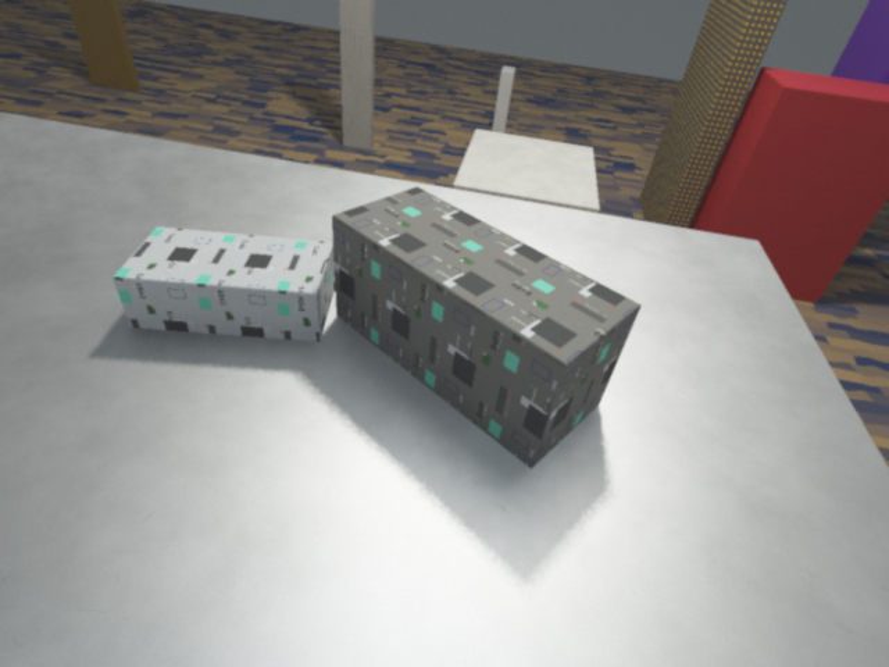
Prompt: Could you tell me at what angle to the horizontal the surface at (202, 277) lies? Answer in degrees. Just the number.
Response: 2

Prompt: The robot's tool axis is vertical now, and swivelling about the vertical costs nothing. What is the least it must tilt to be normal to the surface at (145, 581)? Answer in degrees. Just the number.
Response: 0

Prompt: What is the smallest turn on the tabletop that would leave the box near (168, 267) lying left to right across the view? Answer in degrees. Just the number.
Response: 0

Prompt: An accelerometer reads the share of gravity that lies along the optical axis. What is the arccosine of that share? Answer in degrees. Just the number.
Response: 50

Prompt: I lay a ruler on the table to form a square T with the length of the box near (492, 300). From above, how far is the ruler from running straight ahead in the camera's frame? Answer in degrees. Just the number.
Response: 44

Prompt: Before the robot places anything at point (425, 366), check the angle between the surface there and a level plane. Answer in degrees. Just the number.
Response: 90

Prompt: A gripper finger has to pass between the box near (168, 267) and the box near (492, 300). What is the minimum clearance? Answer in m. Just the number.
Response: 0.006

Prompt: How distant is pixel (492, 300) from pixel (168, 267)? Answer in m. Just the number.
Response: 0.220

